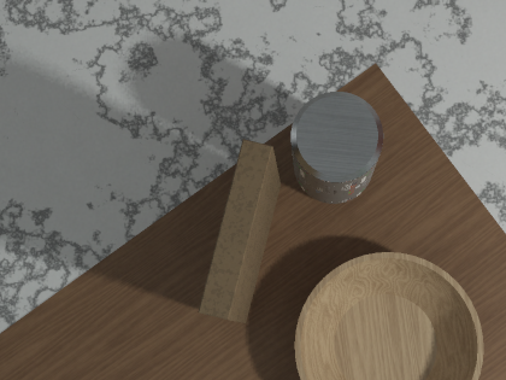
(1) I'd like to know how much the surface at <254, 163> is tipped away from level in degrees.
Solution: around 0 deg
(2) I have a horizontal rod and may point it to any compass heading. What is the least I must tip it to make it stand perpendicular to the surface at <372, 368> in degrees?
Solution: around 90 deg
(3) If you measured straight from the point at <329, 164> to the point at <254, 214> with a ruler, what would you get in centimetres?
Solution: around 7.9 centimetres
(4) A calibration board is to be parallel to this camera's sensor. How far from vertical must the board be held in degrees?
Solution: around 81 deg
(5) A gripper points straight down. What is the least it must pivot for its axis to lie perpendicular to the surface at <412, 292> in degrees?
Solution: around 47 deg
